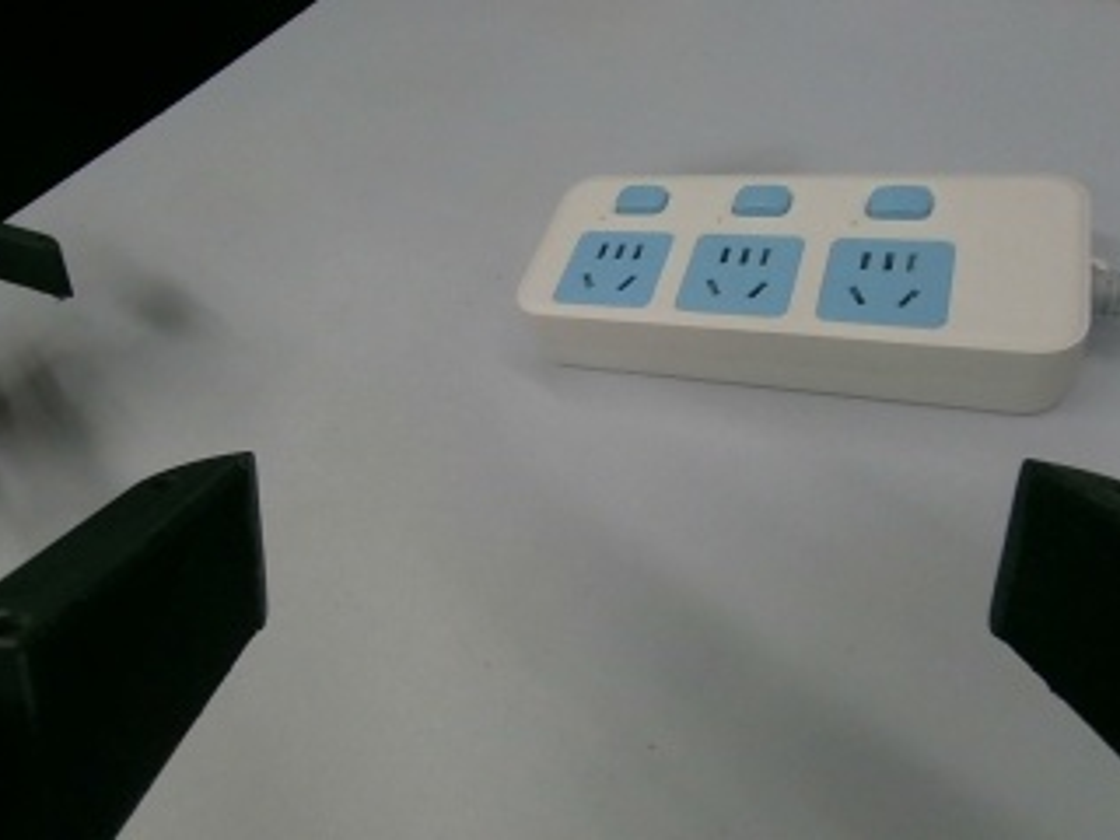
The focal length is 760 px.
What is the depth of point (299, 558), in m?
0.261
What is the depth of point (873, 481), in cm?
21.4
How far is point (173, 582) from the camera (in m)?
0.074
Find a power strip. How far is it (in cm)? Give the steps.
Location: (880, 288)
Edge pixels: (519, 294), (1090, 294)
Span in the image = 1090 - 519 = 571 px
Physical span: about 16.4 cm
Depth = focal length * physical span / span in the image = 760 * 16.4 / 571 = 21.8 cm
